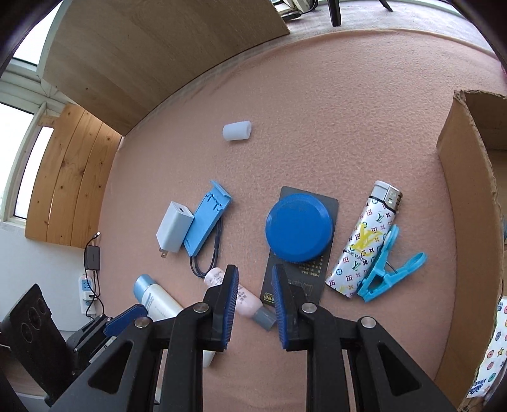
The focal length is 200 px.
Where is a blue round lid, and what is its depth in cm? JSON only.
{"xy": [298, 223], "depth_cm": 13.4}
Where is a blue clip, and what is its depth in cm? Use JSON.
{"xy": [389, 278], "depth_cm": 9.6}
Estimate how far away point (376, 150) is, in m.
0.124
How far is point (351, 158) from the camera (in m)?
0.135
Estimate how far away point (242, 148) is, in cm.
19.5
